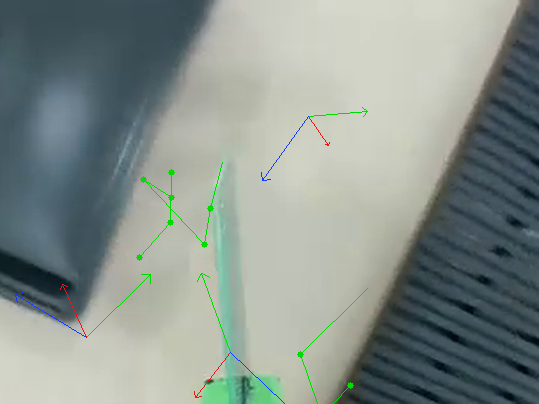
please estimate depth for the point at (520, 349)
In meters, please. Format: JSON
{"value_m": 0.31}
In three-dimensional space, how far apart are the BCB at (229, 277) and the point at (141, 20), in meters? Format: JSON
{"value_m": 0.13}
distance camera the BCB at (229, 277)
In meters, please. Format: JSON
{"value_m": 0.31}
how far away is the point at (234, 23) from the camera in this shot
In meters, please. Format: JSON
{"value_m": 0.31}
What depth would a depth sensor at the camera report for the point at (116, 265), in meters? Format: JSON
{"value_m": 0.31}
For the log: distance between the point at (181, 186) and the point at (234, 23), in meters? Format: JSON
{"value_m": 0.08}
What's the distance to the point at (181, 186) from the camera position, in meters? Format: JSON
{"value_m": 0.31}
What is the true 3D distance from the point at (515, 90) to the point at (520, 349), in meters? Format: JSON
{"value_m": 0.13}
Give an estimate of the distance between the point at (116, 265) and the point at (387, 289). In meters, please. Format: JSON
{"value_m": 0.14}
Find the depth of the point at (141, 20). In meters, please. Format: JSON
{"value_m": 0.30}
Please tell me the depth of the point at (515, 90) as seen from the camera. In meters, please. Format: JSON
{"value_m": 0.30}
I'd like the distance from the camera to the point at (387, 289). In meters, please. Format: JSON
{"value_m": 0.32}
